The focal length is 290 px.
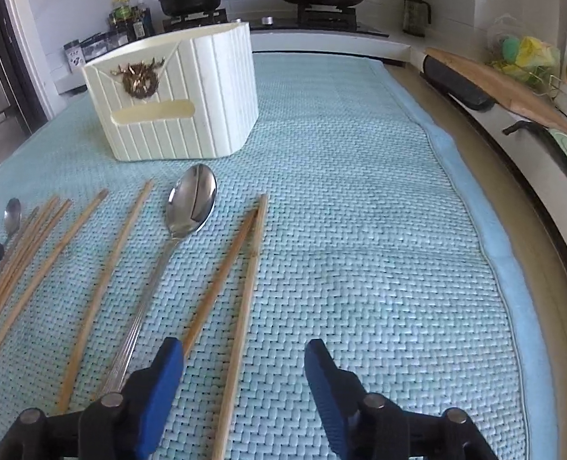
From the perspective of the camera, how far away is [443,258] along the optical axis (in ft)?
0.63

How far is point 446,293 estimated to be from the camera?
0.17 meters

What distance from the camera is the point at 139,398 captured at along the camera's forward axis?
66mm

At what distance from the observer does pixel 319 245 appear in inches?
8.01

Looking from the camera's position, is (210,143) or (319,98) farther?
(319,98)

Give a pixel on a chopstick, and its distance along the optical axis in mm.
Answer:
(230, 384), 129 mm

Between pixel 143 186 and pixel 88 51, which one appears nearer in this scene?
pixel 143 186

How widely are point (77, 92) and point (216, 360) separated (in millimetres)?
963

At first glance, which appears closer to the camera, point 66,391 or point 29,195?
point 66,391

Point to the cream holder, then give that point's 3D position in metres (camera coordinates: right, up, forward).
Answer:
(176, 104), at (-0.093, 0.118, 0.238)

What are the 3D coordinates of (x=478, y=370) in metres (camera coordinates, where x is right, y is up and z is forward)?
(0.122, -0.078, 0.132)

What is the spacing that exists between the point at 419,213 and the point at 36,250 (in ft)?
1.12

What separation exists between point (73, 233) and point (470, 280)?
0.32 metres

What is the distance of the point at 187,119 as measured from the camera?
9.76 inches

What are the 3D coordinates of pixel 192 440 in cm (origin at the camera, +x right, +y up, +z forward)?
(-4.2, -10.2, 11.0)

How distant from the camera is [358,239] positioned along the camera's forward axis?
0.21 m

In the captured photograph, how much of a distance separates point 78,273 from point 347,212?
21.3 centimetres

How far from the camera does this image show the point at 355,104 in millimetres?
389

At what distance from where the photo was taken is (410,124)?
33.2 centimetres
